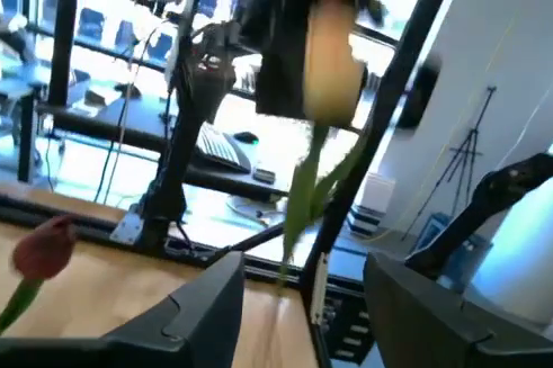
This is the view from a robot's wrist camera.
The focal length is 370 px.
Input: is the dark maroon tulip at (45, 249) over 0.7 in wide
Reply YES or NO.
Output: YES
